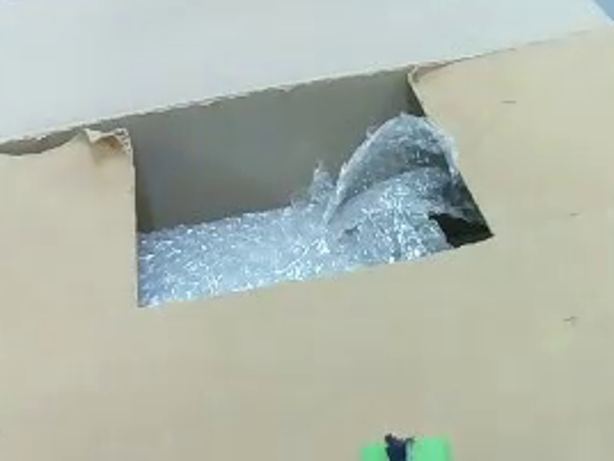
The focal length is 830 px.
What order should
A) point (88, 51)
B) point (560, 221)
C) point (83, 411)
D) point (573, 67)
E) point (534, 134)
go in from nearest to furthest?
point (83, 411) < point (560, 221) < point (534, 134) < point (573, 67) < point (88, 51)

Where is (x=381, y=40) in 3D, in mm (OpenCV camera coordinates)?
(32, -83, 356)

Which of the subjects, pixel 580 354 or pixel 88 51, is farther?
pixel 88 51

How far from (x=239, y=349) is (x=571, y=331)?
0.268ft

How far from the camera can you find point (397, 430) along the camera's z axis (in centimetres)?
17.0

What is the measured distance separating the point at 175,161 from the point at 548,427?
0.219 metres

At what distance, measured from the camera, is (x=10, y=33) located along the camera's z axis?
0.384m

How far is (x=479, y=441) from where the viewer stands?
16.8 centimetres

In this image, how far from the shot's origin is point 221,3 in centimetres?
38.4

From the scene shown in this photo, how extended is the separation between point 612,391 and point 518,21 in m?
0.227

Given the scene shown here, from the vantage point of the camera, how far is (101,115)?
33.2cm

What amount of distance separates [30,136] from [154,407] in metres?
0.178

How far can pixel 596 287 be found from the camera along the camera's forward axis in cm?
20.6

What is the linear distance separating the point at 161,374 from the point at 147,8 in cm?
24.0

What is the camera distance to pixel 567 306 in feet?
0.663

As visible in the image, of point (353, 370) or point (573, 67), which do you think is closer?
point (353, 370)

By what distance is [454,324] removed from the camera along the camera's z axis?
20.0 cm

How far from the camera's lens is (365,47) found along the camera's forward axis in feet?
1.153

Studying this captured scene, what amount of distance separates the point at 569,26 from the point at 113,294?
0.237m

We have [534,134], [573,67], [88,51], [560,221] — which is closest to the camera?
[560,221]

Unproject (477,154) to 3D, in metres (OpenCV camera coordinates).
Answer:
(0.056, -0.025, 0.270)

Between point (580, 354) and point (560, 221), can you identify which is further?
point (560, 221)

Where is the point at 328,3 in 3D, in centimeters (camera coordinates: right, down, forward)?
(1.0, -10.6, 38.0)
